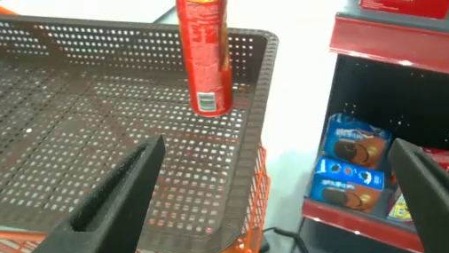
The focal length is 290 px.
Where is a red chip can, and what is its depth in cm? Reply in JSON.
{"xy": [201, 13], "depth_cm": 29.8}
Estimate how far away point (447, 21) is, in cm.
32.3
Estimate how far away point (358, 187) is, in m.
0.554
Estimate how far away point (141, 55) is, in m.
0.466
